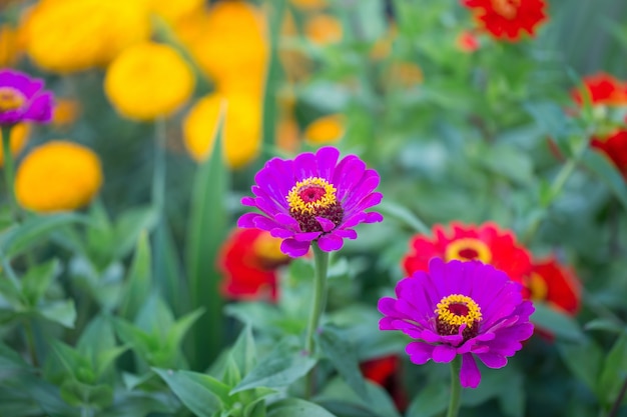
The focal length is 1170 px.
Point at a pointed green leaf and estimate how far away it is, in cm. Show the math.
Position in the image: (207, 250)
Endpoints: (201, 368), (221, 112)
Size in the image = sqrt((221 - 201)**2 + (368 - 112)**2) = 257 px
Physical size ~ 16.6 cm
Distance = focal length * physical size / size in the image = 1170 * 16.6 / 257 = 75.6 cm
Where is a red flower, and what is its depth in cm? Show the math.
Position in the image: (470, 249)
Endpoints: (410, 245), (528, 252)
Size in the image = sqrt((528 - 410)**2 + (252 - 245)**2) = 118 px
Physical size ~ 6.2 cm
Distance = focal length * physical size / size in the image = 1170 * 6.2 / 118 = 61.5 cm
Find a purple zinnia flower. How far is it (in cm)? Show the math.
Position in the image: (459, 316)
Endpoints: (379, 302), (533, 326)
Size in the image = sqrt((533 - 379)**2 + (326 - 302)**2) = 156 px
Physical size ~ 6.6 cm
Distance = focal length * physical size / size in the image = 1170 * 6.6 / 156 = 49.5 cm
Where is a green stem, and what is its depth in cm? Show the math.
Position in the image: (318, 295)
Endpoints: (309, 353), (322, 250)
Size in the image = sqrt((322 - 309)**2 + (353 - 250)**2) = 104 px
Physical size ~ 4.6 cm
Distance = focal length * physical size / size in the image = 1170 * 4.6 / 104 = 51.8 cm
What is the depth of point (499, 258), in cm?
61.4
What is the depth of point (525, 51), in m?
0.702
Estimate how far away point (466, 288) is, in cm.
51.0
